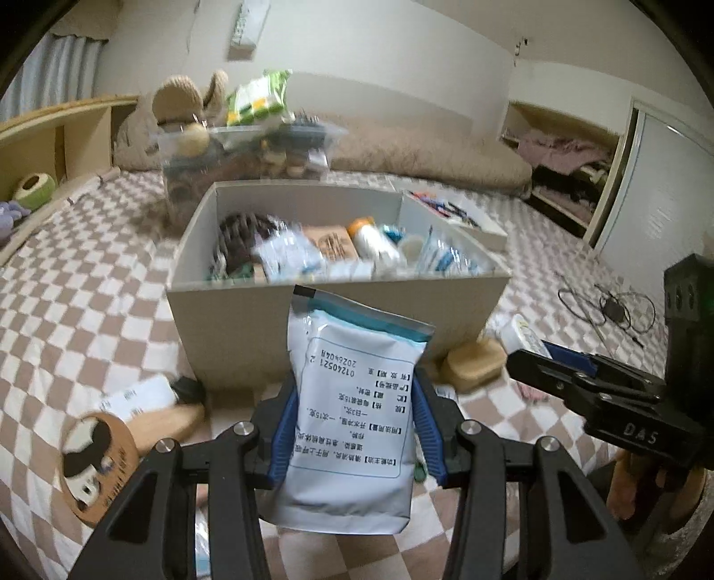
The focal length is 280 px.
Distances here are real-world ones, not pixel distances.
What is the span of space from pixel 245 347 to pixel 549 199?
1.597m

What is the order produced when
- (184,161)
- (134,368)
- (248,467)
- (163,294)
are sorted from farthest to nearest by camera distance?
(184,161) → (163,294) → (134,368) → (248,467)

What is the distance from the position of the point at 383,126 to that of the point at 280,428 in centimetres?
120.3

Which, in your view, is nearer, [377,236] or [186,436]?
[186,436]

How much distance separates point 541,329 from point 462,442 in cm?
41.7

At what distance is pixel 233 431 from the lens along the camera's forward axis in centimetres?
7.4

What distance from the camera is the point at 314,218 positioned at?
1.348ft

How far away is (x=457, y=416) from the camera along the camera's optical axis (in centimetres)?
8.3

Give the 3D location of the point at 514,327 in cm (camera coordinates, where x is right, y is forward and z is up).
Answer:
(10.2, 15.4, -1.3)

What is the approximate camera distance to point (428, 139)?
3.198 ft

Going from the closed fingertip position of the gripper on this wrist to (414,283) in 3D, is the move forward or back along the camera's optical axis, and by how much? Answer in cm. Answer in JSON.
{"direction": "forward", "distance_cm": 7.5}

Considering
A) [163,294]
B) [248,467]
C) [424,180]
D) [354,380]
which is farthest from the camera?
[424,180]

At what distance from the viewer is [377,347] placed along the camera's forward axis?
4.44 inches

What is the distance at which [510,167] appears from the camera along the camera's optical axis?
107.0 cm

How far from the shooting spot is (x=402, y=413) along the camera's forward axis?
0.103 m

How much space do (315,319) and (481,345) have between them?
0.836 ft

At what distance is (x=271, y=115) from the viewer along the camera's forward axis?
35.0 centimetres

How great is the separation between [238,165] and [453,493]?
1.787ft

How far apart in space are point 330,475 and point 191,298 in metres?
0.136

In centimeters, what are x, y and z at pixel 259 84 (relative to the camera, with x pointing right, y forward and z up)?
(-17.2, 35.3, 40.1)

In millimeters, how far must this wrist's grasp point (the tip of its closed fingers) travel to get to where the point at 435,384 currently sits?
169

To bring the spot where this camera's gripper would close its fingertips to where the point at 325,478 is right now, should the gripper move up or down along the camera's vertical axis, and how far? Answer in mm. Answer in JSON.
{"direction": "down", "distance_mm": 26}

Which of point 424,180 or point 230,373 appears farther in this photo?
point 424,180

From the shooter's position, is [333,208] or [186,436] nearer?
[186,436]

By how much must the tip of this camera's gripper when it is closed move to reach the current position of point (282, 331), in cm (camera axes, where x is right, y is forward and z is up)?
(-5.2, 6.4, 1.7)

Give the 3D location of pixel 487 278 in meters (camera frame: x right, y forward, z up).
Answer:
(0.124, 0.235, 0.026)

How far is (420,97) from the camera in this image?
1080 millimetres
